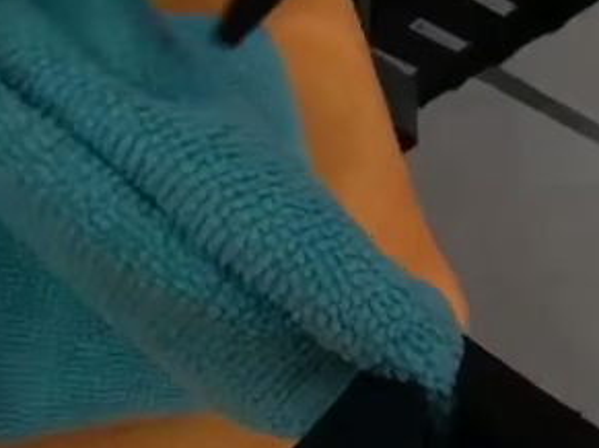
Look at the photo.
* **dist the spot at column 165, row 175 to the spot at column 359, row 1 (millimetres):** 186
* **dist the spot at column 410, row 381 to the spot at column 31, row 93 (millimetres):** 67
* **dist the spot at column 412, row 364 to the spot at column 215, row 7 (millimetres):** 150
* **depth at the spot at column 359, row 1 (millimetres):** 258
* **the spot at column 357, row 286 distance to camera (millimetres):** 88
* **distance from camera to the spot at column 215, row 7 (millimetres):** 205
